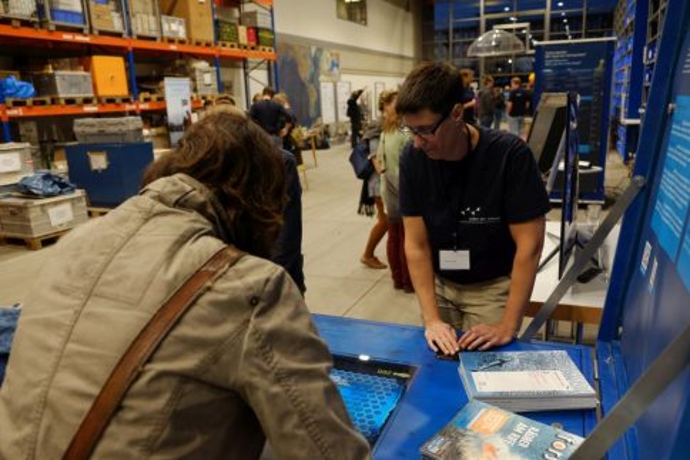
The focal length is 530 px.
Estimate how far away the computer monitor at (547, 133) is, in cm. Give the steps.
Endpoints: (565, 92), (540, 172)
Actual size ≈ 41.1 cm
Apparent size = √((565 − 540)² + (172 − 92)²) = 84 px
Distance = focal length × actual size / apparent size = 530 × 41.1 / 84 = 259.3 cm
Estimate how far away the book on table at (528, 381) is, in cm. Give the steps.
Endpoints: (461, 382), (587, 380)
Actual size ≈ 30.2 cm
Apparent size = √((587 − 461)² + (382 − 380)²) = 126 px
Distance = focal length × actual size / apparent size = 530 × 30.2 / 126 = 127.0 cm
